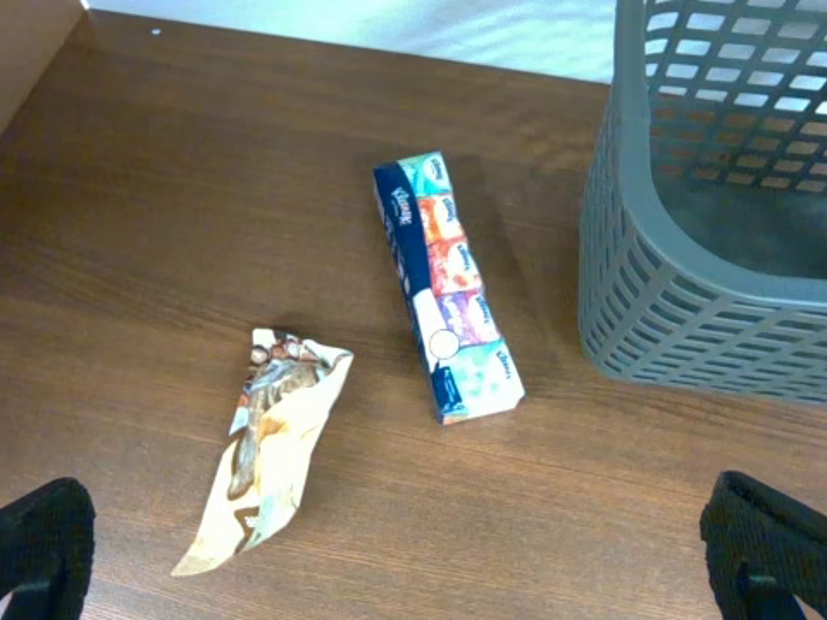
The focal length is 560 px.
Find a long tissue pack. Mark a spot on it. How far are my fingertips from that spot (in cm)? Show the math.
Where the fingertips would meet: at (420, 509), depth ≈ 9.5 cm
Long tissue pack: at (450, 283), depth ≈ 51.1 cm
Forward = object depth - fingertip depth = 51.1 - 9.5 = 41.6 cm
Right of the fingertips ≈ 2.3 cm
Down from the fingertips ≈ -5.9 cm
Straight-line distance = √(forward² + right² + down²) = √(41.6² + 2.3² + (-5.9)²) = 42.1 cm
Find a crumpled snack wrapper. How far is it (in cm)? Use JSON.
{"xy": [269, 450], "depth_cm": 44.1}
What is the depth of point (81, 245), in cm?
59.2
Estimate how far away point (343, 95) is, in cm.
68.4
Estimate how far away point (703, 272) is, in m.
0.27
